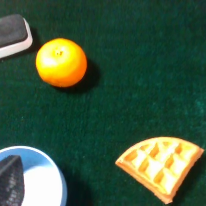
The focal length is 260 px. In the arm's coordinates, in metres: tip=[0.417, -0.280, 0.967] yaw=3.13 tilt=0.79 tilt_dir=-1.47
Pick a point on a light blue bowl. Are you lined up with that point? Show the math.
Light blue bowl: at (30, 150)
Going straight down, the gripper lands at: (139, 197)
Gap right in the image ≈ -0.132 m
Gap up in the image ≈ 0.055 m
Image right, in the arm's axes = (cos(yaw), sin(yaw)) = (cos(3.13), sin(3.13)) = (-1.000, 0.012)
Image up, in the arm's axes = (-sin(yaw), cos(yaw)) = (-0.012, -1.000)
Move = gap right × image right + gap up × image up = -0.132 × (-1.000, 0.012) + 0.055 × (-0.012, -1.000) = (0.131, -0.057) m
New position = tip + move = (0.417, -0.280) + (0.131, -0.057) = (0.548, -0.337) m
Length of the move = √(0.131² + (-0.057)²) = 0.143 m
Lined up (within 0.02 m)? 0.143 ≥ 0.02, so no
